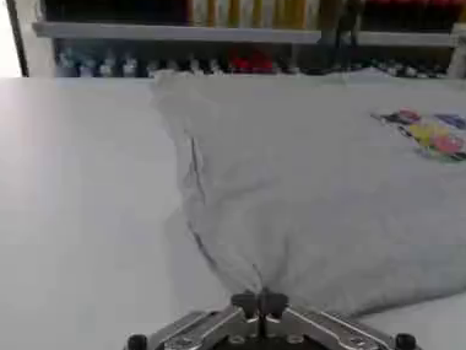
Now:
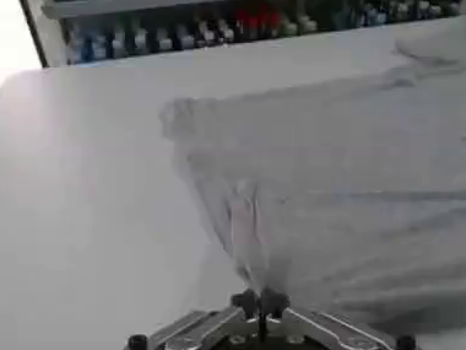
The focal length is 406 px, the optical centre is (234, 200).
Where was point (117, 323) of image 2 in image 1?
out of view
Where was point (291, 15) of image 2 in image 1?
[282, 64]
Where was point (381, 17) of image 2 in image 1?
hidden
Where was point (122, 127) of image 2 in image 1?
[67, 143]
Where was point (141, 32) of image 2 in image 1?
[131, 62]
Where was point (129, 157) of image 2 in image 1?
[64, 175]
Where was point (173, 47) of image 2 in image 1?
hidden
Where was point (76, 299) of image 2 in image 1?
out of view
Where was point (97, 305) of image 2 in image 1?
out of view
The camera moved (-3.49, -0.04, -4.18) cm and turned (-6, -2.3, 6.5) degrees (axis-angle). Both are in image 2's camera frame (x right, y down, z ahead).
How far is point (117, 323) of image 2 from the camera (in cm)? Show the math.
Match in image 1: out of view, so can't triangulate
Estimated depth ≈ 24.9 cm
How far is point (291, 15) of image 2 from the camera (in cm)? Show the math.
Match in image 1: (282, 64)
Lens distortion: small
Corrected for the turn = (282, 64) rotated by (6, 2.3, -6.5) degrees = (282, 8)
Shift in x = 282 - 291 = -9 px, too small to triangulate
Estimated depth ≈ 147.5 cm
